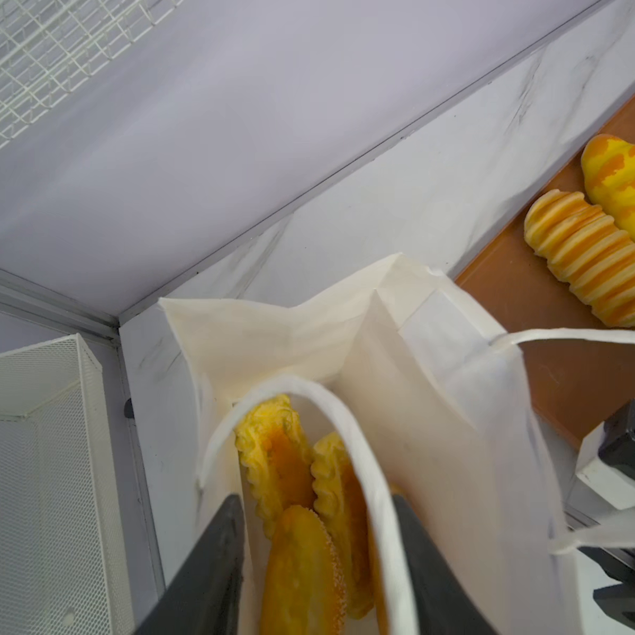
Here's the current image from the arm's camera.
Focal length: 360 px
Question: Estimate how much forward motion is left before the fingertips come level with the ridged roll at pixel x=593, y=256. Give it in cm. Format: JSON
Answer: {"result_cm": 24.6}

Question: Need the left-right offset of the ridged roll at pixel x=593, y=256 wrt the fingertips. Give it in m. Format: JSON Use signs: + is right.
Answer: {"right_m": 0.255}

